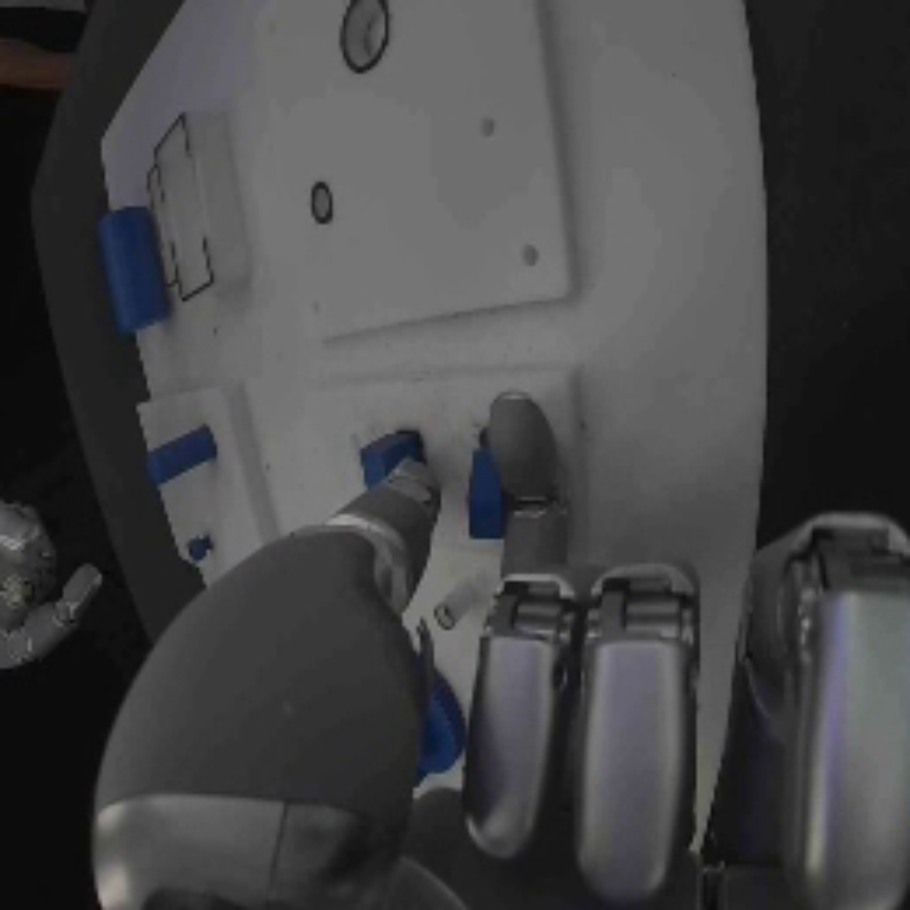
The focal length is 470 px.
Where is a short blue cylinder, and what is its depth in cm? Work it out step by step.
Position in the image: (127, 236)
Edges: (123, 208), (143, 322)
Span in pixels = sqrt((143 - 123)^2 + (322 - 208)^2) = 116 px
Actual span: about 5.7 cm
Distance from the camera = focal length * actual span / span in pixels = 470 * 5.7 / 116 = 23.1 cm
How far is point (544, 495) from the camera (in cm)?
12.9
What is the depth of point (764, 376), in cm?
9.6
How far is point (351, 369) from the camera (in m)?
0.18
